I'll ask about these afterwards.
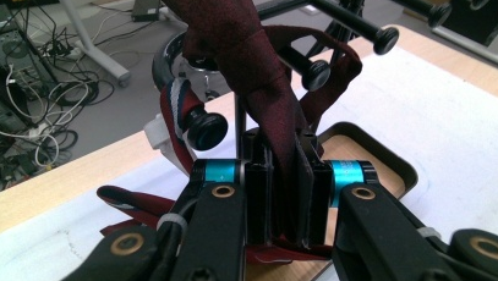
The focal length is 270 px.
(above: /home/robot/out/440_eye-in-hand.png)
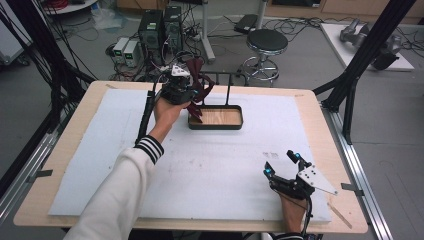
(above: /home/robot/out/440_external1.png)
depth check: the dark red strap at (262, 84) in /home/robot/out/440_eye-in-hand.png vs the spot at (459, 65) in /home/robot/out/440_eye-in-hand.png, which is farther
spot at (459, 65) in /home/robot/out/440_eye-in-hand.png
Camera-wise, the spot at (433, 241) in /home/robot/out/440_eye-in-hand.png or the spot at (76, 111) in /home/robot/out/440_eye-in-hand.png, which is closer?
spot at (433, 241) in /home/robot/out/440_eye-in-hand.png
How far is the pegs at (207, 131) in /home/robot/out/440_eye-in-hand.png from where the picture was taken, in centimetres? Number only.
7.6
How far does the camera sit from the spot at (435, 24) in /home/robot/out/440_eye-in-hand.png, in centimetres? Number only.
13.3
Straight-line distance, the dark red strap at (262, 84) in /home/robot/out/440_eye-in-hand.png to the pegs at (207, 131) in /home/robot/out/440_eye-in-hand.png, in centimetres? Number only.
2.4
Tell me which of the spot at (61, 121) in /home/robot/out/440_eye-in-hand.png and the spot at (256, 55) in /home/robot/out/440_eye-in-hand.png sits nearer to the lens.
spot at (256, 55) in /home/robot/out/440_eye-in-hand.png
